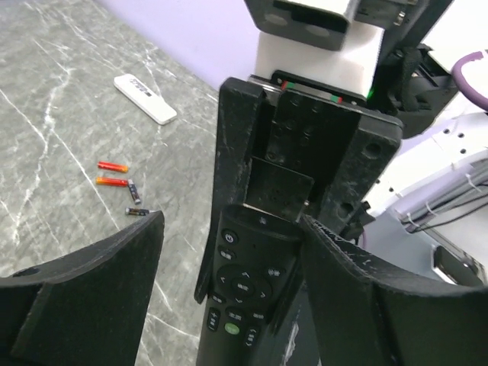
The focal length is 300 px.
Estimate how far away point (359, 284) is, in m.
0.072
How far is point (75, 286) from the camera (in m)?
0.071
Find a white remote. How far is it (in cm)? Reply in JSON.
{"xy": [148, 101], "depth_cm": 57.6}
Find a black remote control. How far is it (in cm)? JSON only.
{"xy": [258, 244], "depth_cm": 13.9}
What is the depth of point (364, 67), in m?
0.137
